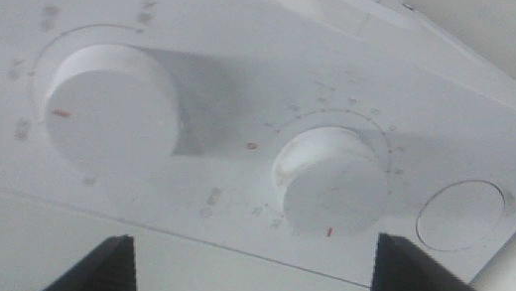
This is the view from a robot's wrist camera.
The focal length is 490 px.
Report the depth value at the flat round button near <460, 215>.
About 189 millimetres from the camera.
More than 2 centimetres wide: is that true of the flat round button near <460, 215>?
yes
